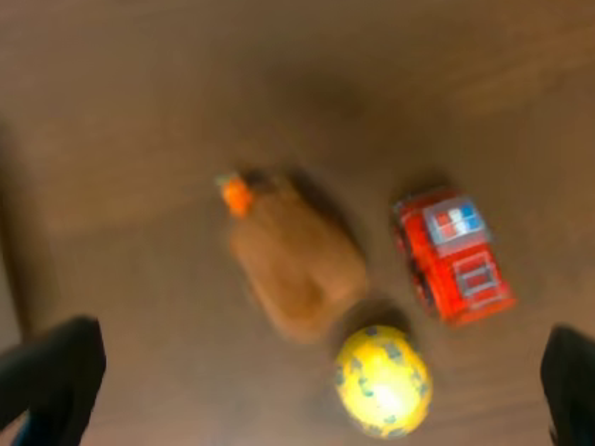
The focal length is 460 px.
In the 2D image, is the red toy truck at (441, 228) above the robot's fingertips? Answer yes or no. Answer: yes
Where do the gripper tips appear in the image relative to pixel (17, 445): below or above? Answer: above
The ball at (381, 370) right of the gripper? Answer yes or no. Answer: yes
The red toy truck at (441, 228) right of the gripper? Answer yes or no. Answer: yes
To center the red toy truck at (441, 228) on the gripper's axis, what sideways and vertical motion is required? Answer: right 89 millimetres / down 93 millimetres
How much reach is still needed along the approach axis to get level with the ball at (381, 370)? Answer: 158 millimetres
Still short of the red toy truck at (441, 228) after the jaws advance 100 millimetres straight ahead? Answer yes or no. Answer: yes
